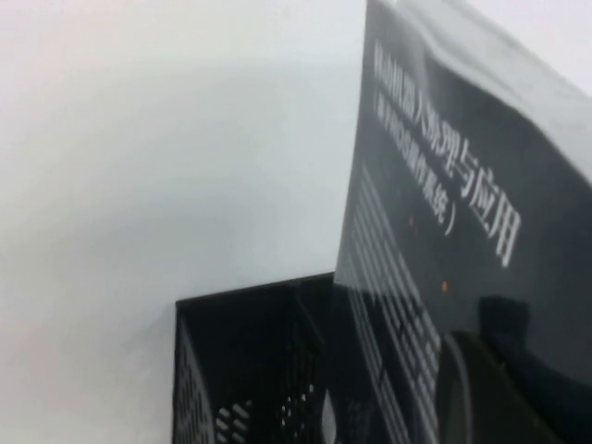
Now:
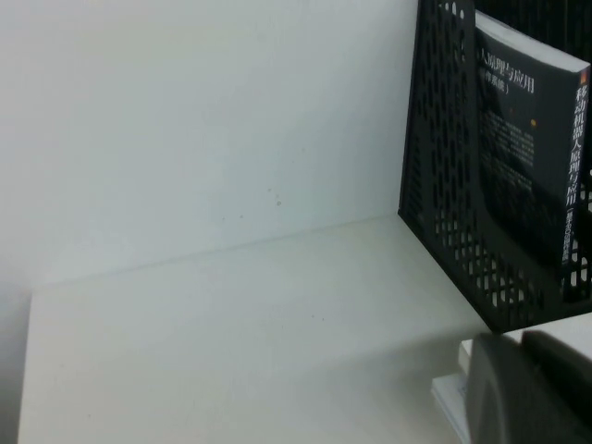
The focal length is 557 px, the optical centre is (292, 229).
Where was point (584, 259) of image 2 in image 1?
out of view
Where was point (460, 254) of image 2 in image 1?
out of view
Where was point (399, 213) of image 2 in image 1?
out of view
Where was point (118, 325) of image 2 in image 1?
out of view
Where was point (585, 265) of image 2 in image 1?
out of view
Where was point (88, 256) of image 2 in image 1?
out of view
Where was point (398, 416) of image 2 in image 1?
out of view
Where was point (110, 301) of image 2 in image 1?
out of view
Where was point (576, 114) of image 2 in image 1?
out of view
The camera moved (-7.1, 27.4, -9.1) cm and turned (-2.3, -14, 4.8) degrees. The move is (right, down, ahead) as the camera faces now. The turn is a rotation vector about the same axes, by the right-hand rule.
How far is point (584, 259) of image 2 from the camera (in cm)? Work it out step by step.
In image 1: out of view, so can't triangulate
Estimated depth ≈ 47.6 cm
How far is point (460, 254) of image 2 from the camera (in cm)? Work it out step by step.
In image 1: out of view, so can't triangulate
Estimated depth ≈ 57.7 cm
